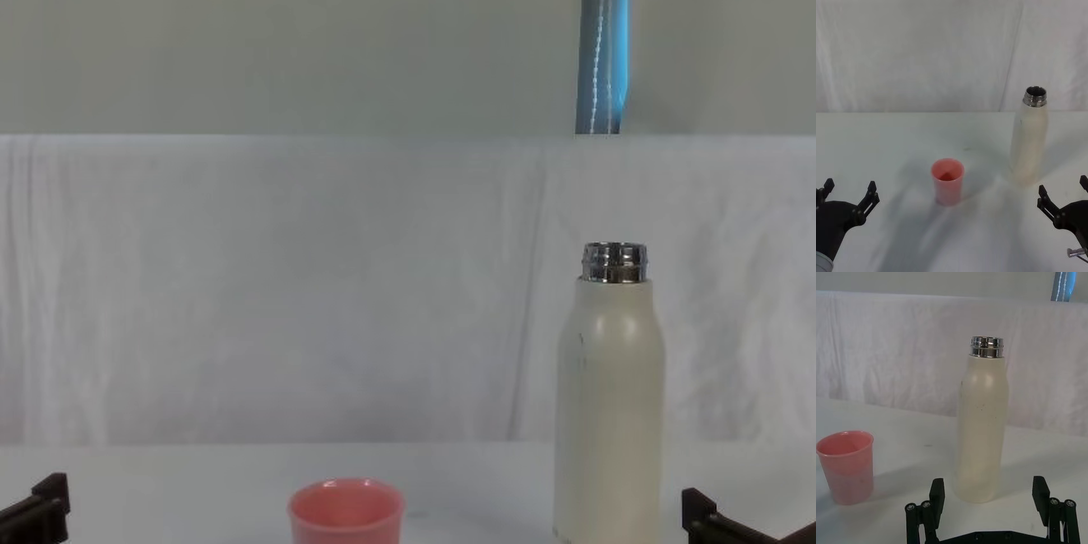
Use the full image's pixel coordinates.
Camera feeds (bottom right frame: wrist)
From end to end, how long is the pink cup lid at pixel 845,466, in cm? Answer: 10.0cm
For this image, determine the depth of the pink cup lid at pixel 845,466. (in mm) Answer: 273mm
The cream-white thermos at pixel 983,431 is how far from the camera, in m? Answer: 0.279m
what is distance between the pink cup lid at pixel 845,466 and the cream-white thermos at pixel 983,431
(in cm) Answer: 17.5cm
